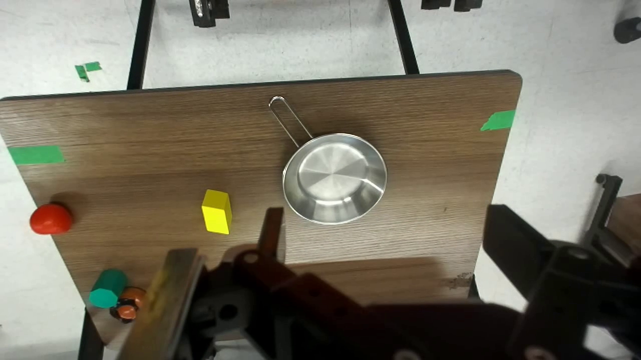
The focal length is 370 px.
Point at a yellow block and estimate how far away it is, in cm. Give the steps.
Pixel: (217, 206)
Edges: (216, 191), (216, 232)
Size in pixels = 232 − 191 = 41 px
Actual size ≈ 5.3 cm
Distance = focal length × actual size ÷ size in pixels = 370 × 5.3 ÷ 41 = 47.8 cm
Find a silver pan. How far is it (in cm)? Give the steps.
Pixel: (334, 173)
Edges: (293, 210), (334, 133)
Size in pixels = √((334 − 293)² + (210 − 133)²) = 87 px
Actual size ≈ 11.7 cm
Distance = focal length × actual size ÷ size in pixels = 370 × 11.7 ÷ 87 = 49.8 cm
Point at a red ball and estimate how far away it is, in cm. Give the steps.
Pixel: (50, 221)
Edges: (51, 203), (51, 234)
Size in pixels = 234 − 203 = 31 px
Actual size ≈ 3.8 cm
Distance = focal length × actual size ÷ size in pixels = 370 × 3.8 ÷ 31 = 45.4 cm
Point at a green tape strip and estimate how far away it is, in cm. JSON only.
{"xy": [27, 155], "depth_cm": 44.4}
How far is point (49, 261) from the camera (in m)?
1.364
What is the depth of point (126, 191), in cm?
47.9
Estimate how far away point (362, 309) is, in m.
0.086
